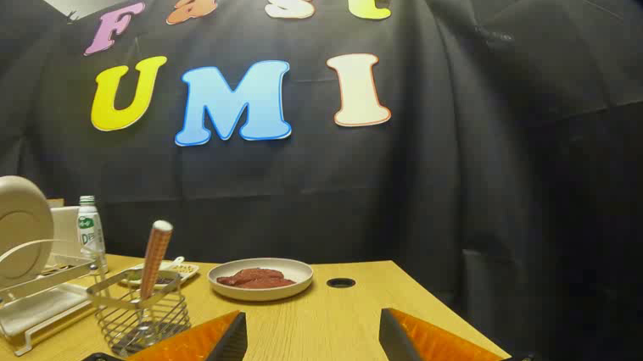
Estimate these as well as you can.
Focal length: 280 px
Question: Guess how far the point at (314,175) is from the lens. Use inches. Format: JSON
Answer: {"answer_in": 29.7}

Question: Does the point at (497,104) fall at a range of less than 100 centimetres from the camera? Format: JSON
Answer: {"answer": true}

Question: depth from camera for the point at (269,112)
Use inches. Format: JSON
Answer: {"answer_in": 30.4}

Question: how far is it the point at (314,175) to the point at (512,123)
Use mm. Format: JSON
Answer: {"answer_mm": 579}

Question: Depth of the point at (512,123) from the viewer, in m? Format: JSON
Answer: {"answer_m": 0.608}

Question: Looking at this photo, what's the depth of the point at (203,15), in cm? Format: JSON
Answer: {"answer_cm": 81.1}

